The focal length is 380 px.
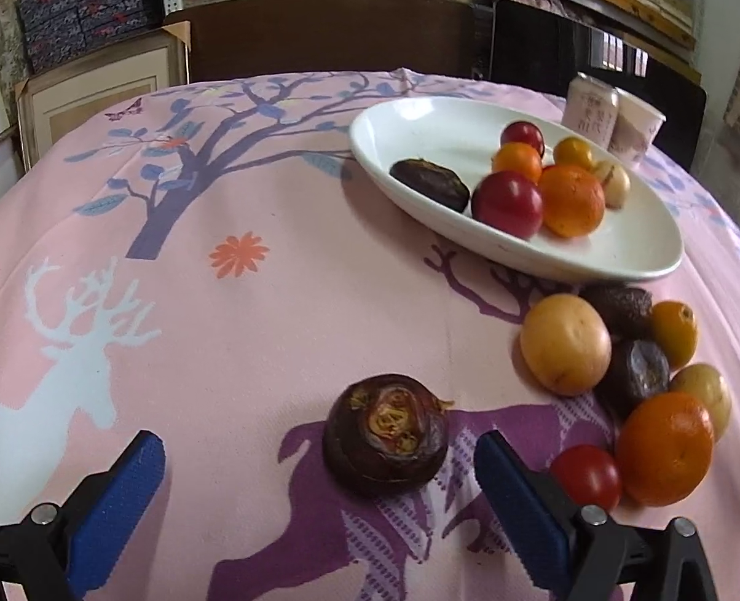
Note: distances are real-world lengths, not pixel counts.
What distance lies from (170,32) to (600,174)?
1110 mm

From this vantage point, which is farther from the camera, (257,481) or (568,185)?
(568,185)

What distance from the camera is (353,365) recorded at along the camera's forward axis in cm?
15.1

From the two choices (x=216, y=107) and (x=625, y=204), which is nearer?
(x=625, y=204)

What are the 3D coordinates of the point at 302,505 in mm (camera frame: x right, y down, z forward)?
(-21, 68, 111)

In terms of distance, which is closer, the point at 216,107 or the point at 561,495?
the point at 561,495

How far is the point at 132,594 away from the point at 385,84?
53.3 cm

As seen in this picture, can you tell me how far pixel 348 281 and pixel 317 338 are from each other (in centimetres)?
3.7

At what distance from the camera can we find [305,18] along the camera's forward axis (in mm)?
845

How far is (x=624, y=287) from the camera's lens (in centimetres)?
15.4

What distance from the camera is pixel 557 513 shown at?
6.9cm

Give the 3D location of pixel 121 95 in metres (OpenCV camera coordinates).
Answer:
(-0.705, -0.637, 0.824)

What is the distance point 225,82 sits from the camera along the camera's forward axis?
44.8cm

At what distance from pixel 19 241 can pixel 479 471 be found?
310 mm

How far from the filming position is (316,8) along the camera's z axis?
2.721 ft

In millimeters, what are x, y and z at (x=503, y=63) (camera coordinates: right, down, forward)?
(412, -694, 905)

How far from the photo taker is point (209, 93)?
0.404 m

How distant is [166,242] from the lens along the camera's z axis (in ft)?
0.652

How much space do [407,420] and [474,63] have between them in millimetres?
1188

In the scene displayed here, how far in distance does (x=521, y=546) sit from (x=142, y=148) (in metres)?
0.404

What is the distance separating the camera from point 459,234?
7.01 inches

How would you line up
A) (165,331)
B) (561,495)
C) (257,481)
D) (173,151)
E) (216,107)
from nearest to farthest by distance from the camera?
1. (561,495)
2. (257,481)
3. (165,331)
4. (173,151)
5. (216,107)

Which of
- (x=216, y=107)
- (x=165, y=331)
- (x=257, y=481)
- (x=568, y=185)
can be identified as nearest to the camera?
(x=257, y=481)
